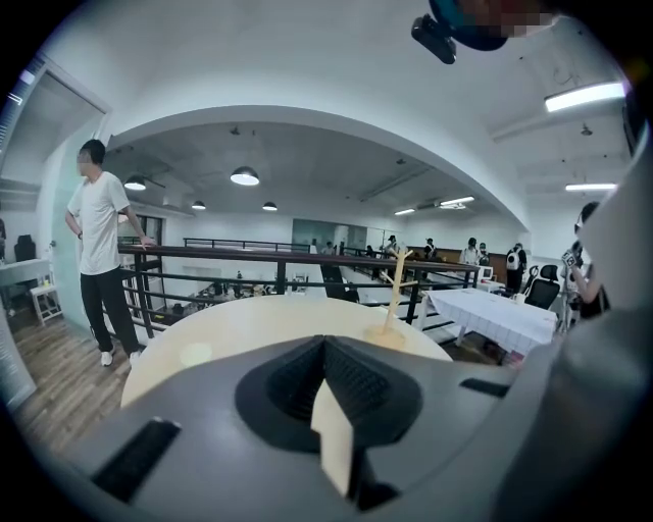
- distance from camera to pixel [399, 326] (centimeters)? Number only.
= 62.0
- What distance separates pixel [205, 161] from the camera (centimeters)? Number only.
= 330.1
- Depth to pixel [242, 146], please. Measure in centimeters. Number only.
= 297.9
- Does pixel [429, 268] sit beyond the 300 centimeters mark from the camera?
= No
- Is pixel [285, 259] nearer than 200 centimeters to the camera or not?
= Yes
